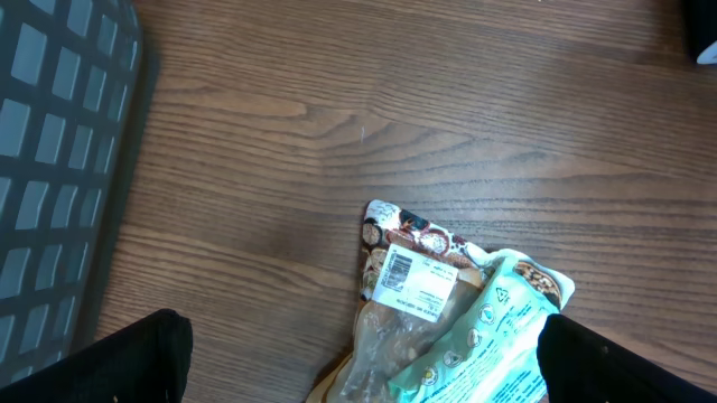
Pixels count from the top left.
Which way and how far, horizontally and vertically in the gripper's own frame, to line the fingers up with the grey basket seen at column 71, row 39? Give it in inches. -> left by 6.0, then up by 2.6
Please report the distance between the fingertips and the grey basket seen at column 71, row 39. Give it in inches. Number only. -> 8.4
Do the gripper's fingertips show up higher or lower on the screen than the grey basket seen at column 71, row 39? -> lower
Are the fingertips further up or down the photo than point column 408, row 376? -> up
